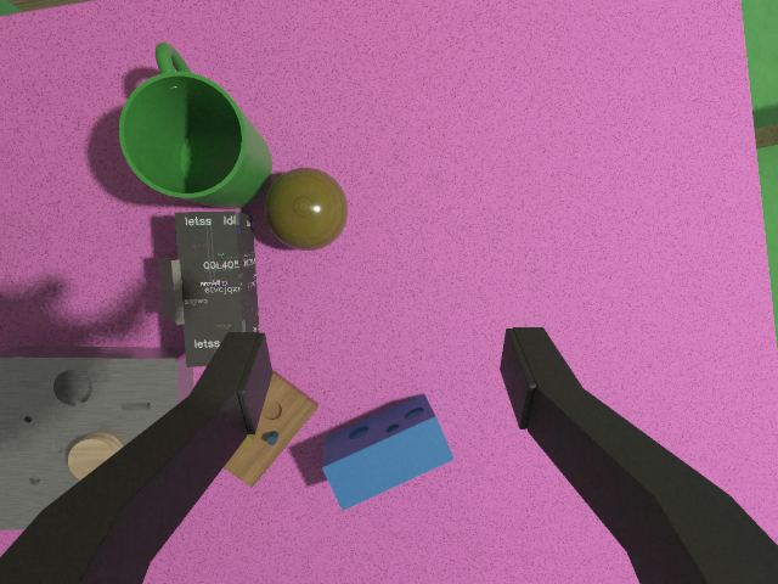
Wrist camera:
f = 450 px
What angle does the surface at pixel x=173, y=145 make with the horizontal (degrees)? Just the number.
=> 90
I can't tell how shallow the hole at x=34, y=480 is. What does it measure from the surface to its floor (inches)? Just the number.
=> 0.3
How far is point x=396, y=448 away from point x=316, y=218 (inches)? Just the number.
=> 8.1
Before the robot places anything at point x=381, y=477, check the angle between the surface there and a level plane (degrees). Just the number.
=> 0
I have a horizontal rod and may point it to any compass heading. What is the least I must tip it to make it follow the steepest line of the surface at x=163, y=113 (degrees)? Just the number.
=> 90
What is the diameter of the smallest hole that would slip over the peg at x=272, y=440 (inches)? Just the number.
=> 0.3
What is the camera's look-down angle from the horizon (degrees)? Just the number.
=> 82
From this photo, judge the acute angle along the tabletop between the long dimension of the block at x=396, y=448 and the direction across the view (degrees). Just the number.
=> 23
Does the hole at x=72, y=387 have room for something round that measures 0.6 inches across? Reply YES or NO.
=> YES
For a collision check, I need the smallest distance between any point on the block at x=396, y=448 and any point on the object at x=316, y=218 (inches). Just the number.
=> 6.7
